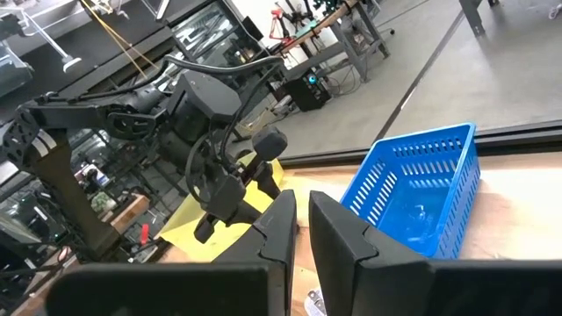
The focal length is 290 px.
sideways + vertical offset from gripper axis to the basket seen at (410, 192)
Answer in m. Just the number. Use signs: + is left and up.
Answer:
-0.141, -0.100
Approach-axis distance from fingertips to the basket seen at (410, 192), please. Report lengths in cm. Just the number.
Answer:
20.0
